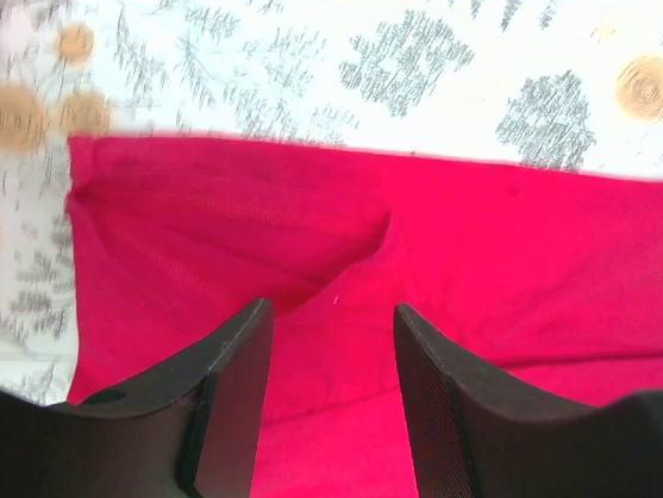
Question: The shirt at (521, 265) to the spot at (130, 241), how far? [meters] A rough figure will do.
Answer: 0.22

Question: If you stretched a string from the spot at (94, 269) straight to the spot at (582, 303), how long would it be? [meters] A rough figure will do.
Answer: 0.28

Question: Report the depth value at the shirt at (521, 265). [meters] A rough figure will do.
Answer: 0.27

